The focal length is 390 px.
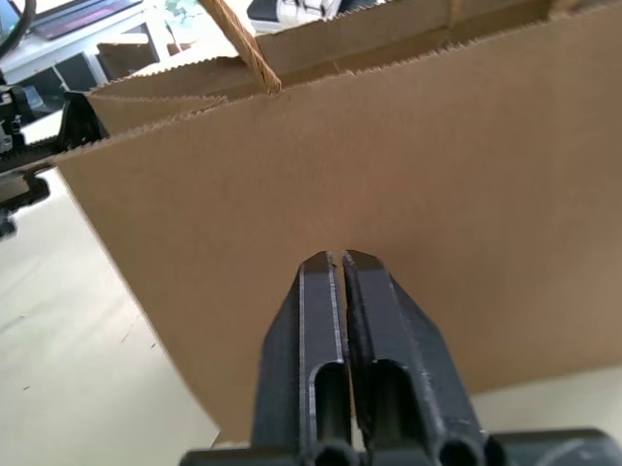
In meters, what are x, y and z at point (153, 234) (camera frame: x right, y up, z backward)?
(-0.045, 0.000, -0.109)

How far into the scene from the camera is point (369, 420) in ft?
0.211

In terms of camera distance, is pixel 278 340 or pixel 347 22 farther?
pixel 347 22

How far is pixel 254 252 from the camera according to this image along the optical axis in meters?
0.113

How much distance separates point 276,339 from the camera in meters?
0.068

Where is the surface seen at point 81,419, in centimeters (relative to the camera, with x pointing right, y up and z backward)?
(-12.1, -9.8, -20.0)

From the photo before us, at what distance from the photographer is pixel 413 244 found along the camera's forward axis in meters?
0.111

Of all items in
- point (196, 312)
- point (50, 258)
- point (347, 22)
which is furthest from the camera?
point (50, 258)

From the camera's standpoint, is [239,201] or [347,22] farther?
[347,22]

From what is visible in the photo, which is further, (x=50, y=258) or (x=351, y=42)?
(x=50, y=258)

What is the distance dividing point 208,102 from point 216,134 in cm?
1.9

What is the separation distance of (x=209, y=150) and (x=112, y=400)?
17.4cm

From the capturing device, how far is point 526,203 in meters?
0.112

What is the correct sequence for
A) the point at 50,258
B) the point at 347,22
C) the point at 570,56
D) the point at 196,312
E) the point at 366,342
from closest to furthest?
the point at 366,342
the point at 570,56
the point at 196,312
the point at 347,22
the point at 50,258

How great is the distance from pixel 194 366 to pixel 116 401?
4.09 inches

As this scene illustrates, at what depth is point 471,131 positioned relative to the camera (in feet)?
0.327

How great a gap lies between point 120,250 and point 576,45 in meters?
0.128

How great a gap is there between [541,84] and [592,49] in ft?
0.040

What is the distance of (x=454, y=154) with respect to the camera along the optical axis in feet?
0.330

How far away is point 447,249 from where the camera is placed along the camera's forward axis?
0.111 meters

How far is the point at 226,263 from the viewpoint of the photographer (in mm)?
115

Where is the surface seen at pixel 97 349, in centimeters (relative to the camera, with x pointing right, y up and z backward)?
(-13.0, -7.1, -23.3)

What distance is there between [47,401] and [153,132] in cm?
19.9
